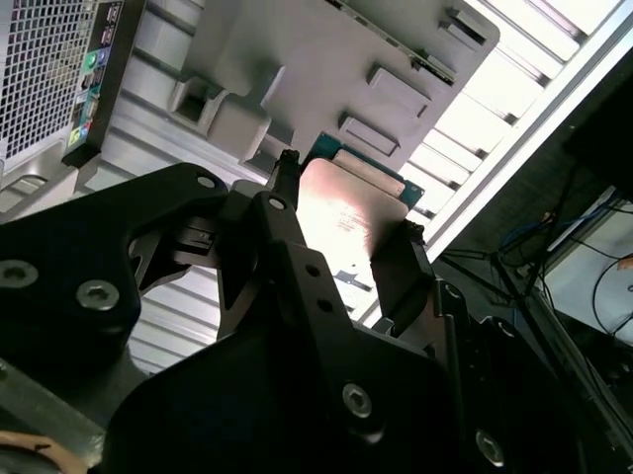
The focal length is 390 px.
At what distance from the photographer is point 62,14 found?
0.235 meters

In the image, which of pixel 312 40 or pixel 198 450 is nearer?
pixel 198 450

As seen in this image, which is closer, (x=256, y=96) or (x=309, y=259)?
(x=309, y=259)

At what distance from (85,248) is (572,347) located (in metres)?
1.315

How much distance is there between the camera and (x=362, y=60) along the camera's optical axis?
33.1 cm

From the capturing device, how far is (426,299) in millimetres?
121

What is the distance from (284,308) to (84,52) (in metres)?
0.299

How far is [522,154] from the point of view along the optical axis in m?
0.379

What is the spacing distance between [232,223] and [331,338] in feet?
0.155

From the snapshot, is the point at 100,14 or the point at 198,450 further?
the point at 100,14

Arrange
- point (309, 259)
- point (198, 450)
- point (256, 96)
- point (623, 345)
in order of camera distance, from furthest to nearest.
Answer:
point (623, 345) → point (256, 96) → point (309, 259) → point (198, 450)

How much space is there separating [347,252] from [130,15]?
28.3cm

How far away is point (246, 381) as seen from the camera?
2.59 inches

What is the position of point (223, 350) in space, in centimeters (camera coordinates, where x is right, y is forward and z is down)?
(-1.6, 6.9, 2.0)

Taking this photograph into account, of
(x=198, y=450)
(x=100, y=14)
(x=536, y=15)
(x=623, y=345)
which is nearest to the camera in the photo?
(x=198, y=450)

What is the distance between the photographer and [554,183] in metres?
1.301

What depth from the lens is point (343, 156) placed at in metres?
0.134

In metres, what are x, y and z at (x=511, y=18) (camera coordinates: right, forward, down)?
(0.160, 0.316, -0.177)

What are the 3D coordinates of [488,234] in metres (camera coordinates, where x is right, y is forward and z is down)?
(0.624, 1.409, -0.002)

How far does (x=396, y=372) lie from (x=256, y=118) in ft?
0.580

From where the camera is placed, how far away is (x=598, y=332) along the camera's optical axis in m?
1.555

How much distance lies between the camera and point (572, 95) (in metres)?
0.347

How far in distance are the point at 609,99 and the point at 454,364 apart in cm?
141.8
